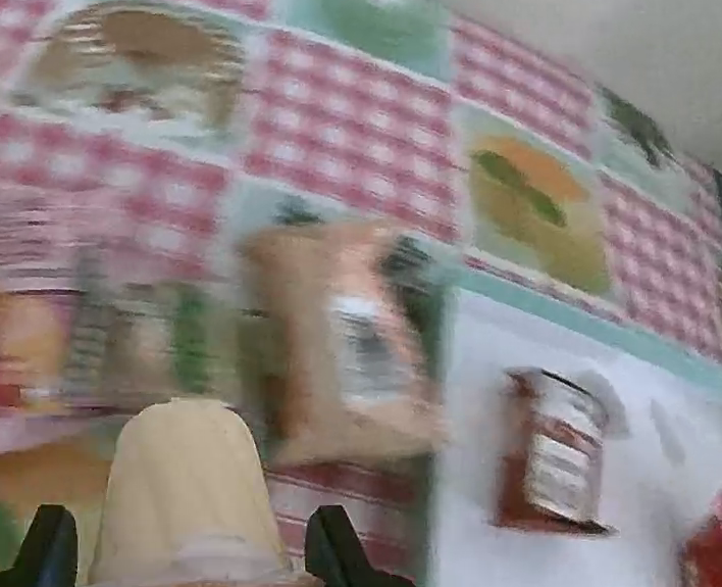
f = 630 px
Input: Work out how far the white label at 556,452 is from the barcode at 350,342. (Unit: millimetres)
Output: 107 millimetres
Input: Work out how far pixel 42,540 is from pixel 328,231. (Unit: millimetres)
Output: 177 millimetres
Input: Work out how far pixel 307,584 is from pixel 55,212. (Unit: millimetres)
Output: 168 millimetres
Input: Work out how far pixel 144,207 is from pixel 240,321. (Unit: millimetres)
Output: 68 millimetres
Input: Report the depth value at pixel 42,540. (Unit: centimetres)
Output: 8.9 centimetres
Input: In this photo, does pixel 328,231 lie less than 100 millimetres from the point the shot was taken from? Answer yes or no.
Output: No
